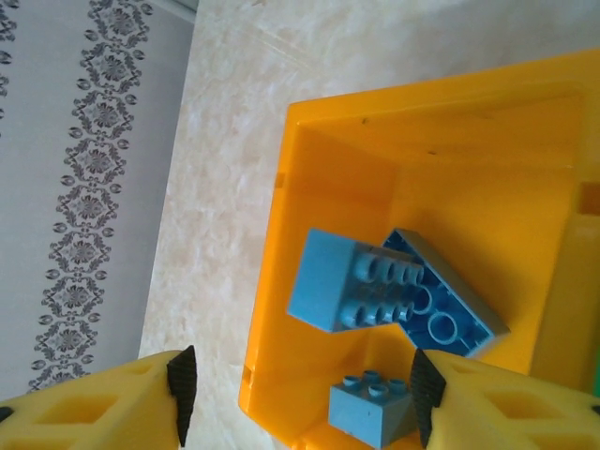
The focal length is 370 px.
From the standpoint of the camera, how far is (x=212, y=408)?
0.332 metres

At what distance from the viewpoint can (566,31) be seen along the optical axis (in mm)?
156

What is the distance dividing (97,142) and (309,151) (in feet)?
1.346

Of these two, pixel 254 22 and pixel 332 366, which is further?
pixel 254 22

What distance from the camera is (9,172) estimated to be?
41.7 centimetres

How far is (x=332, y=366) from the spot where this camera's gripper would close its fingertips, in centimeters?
11.0

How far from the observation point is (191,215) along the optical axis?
405mm

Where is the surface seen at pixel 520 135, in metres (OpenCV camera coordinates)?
(0.074, -0.032, 0.123)

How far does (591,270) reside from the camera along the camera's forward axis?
0.079 meters

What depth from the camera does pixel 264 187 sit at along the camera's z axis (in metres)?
0.308

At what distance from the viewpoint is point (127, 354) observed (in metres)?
0.538

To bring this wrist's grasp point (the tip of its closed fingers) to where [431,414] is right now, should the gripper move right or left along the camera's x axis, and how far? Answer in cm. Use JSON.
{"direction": "right", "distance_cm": 2.8}

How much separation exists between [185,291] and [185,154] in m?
0.161

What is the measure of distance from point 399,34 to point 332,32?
0.063m

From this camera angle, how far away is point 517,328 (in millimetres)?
157

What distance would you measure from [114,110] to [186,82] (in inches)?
4.14

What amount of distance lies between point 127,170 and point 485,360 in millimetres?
481

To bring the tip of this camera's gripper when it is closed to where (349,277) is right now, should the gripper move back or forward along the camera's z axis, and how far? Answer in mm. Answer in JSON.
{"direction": "forward", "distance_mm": 39}

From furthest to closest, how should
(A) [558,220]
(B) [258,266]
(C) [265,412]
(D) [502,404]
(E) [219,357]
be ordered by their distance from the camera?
(E) [219,357] → (B) [258,266] → (C) [265,412] → (A) [558,220] → (D) [502,404]

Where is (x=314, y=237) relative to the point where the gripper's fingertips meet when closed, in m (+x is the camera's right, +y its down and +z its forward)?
(0.005, -0.032, 0.050)

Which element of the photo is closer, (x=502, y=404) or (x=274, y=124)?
(x=502, y=404)

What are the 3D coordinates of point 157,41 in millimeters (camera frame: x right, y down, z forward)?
(-193, -253, 493)

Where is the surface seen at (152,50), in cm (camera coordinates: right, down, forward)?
(-19.9, -24.1, 49.2)

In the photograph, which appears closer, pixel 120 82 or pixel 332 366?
pixel 332 366

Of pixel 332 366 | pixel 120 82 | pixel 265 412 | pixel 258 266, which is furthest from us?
pixel 120 82

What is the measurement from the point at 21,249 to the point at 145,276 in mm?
154

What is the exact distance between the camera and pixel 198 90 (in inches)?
16.81
